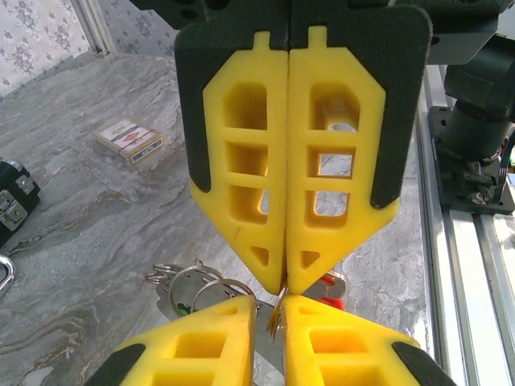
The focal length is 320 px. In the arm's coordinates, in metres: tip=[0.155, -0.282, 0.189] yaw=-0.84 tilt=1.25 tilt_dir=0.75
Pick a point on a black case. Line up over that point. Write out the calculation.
Black case: pixel (18, 188)
Going straight down, the gripper lands at: (265, 312)
Gap right in the image: about -0.278 m
Gap up in the image: about 0.206 m
Image right, in the arm's axes = (cos(yaw), sin(yaw)) = (cos(-0.84), sin(-0.84)) = (0.667, -0.745)
Image up, in the arm's axes = (-sin(yaw), cos(yaw)) = (0.745, 0.667)
Move = gap right * image right + gap up * image up = -0.278 * (0.667, -0.745) + 0.206 * (0.745, 0.667) = (-0.032, 0.345) m
Target = tip + move = (0.155, -0.282) + (-0.032, 0.345) = (0.123, 0.063) m
Length of the move = sqrt((-0.032)^2 + 0.345^2) = 0.346 m
Lined up before moving (within 0.02 m)? 0.346 >= 0.02, so no
